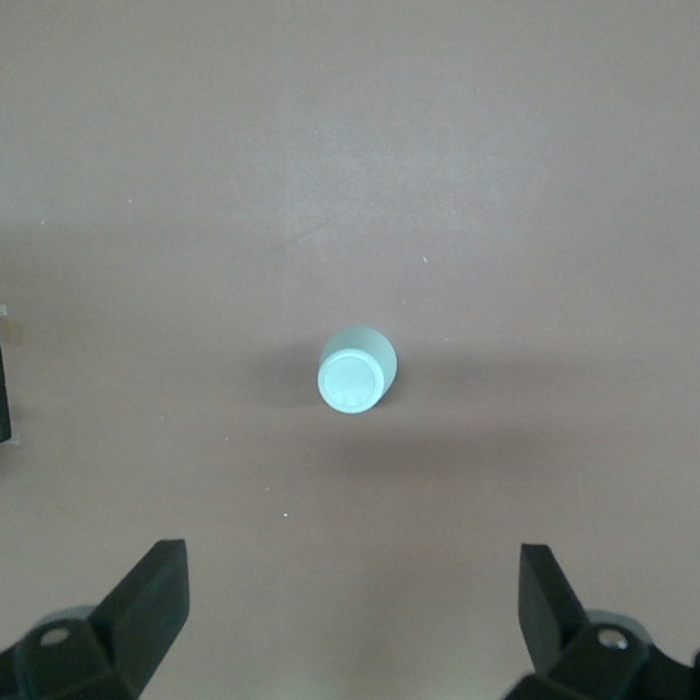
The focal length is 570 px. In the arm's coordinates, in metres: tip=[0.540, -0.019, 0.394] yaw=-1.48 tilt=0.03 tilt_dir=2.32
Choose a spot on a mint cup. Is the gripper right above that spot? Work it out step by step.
Mint cup: at (356, 371)
Where the gripper would land: (391, 363)
Error right in the image: about -0.029 m
Error up in the image: about 0.003 m
Image right, in the arm's axes = (cos(yaw), sin(yaw)) = (cos(-1.48), sin(-1.48)) = (0.091, -0.996)
Image up, in the arm's axes = (-sin(yaw), cos(yaw)) = (0.996, 0.091)
Move = error right * image right + error up * image up = -0.029 * (0.091, -0.996) + 0.003 * (0.996, 0.091) = (0.000, 0.029) m
New position = tip + move = (0.540, -0.019) + (0.000, 0.029) = (0.540, 0.010) m
Length of the move = sqrt(0.000^2 + 0.029^2) = 0.029 m
Lined up (within 0.02 m)? 0.029 >= 0.02, so no
